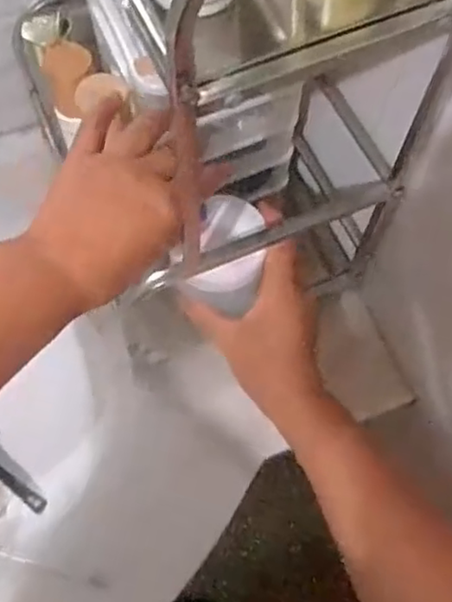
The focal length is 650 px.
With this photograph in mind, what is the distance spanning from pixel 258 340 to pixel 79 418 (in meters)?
0.338

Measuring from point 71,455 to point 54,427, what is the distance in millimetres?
38

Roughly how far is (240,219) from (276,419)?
0.149 m

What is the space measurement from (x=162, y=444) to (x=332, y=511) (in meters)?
0.179

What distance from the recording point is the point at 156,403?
0.570 metres

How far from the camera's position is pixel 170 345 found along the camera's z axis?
1.880ft

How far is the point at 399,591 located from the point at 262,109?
0.356 metres

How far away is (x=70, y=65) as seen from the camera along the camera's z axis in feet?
1.576

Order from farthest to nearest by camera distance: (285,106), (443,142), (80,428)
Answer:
(80,428) → (285,106) → (443,142)

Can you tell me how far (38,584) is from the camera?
20.96 inches

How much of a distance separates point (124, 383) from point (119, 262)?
245 mm

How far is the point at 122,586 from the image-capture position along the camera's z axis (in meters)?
0.533

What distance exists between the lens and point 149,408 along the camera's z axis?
0.570m

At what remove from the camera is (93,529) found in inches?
21.58

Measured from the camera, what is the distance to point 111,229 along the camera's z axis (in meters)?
0.359

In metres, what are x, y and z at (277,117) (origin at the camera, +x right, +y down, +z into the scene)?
(0.041, -0.155, 0.534)

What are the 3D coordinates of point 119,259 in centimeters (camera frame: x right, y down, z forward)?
(-6.1, -2.4, 35.8)

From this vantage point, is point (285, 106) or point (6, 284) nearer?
point (6, 284)

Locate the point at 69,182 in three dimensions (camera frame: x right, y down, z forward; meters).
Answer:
(-0.095, -0.072, 0.378)

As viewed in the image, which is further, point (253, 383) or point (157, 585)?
point (157, 585)

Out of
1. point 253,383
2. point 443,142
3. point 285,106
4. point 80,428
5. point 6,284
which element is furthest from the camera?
point 80,428

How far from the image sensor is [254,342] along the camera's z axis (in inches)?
18.67

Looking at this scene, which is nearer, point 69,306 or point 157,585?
point 69,306
